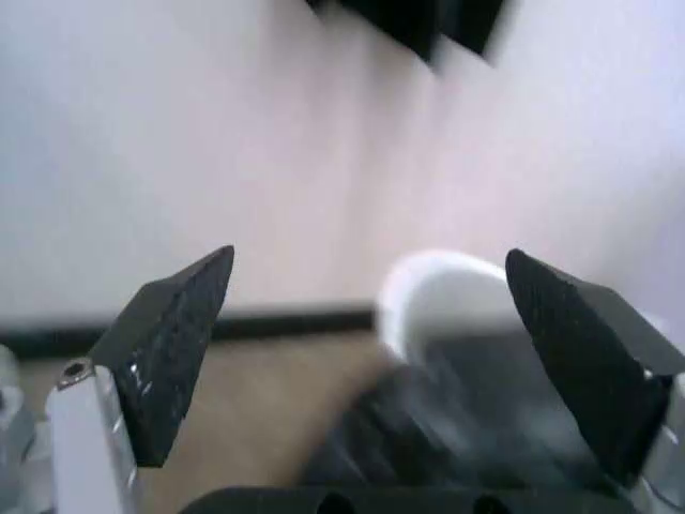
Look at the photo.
Could you figure out which of the spot at pixel (364, 106) and the spot at pixel (224, 26) is farther away?

The spot at pixel (364, 106).

Is the spot at pixel (333, 337) at a shallower depth than the spot at pixel (254, 137)?

Nope.

Let me know the depth of the spot at pixel (499, 132). Roughly is fine. Don't use digits.

Sixty-two centimetres.

I want to know how far the spot at pixel (410, 213) is from the camera. Roughly is fine. Don't use digits.

Sixty-three centimetres.

Find the depth of the spot at pixel (657, 291). Roughly is fine. Don't use digits.

Eighty-five centimetres.

Give me the direct distance from the spot at pixel (254, 137) to the spot at pixel (364, 106). Roughly is fine. Don't use digits.

Sixteen centimetres.

I want to know how far the spot at pixel (410, 213) is from the spot at pixel (224, 26). Roughly is fine. Don't use digits.

Thirty-eight centimetres.

